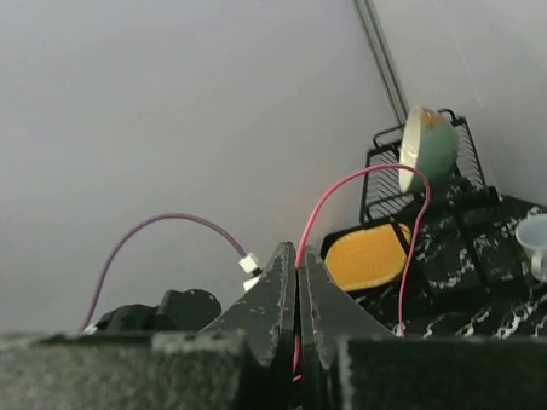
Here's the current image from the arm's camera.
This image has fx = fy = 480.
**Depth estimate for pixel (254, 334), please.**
7.9cm.

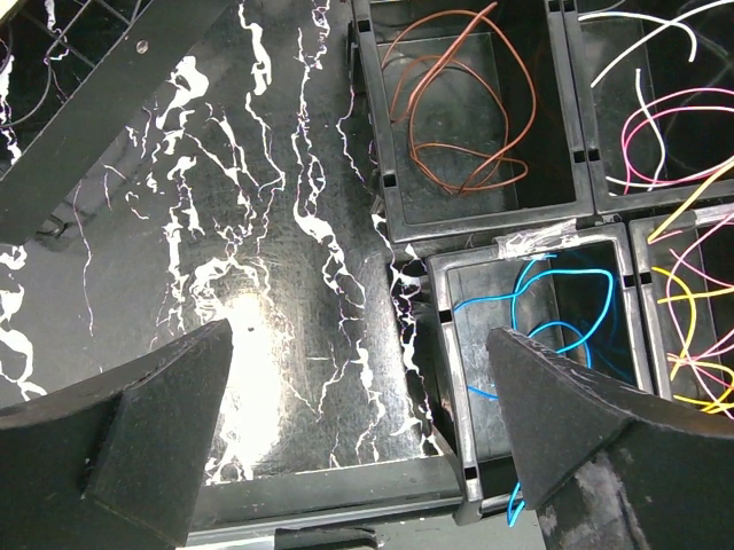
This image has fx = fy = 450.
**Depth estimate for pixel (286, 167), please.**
32.1cm.

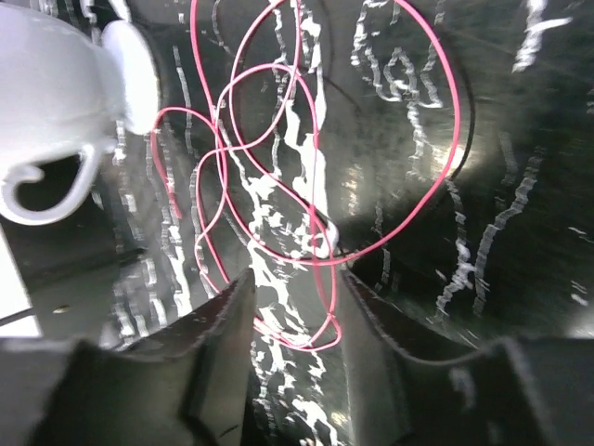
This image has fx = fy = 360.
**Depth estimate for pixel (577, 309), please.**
9.5cm.

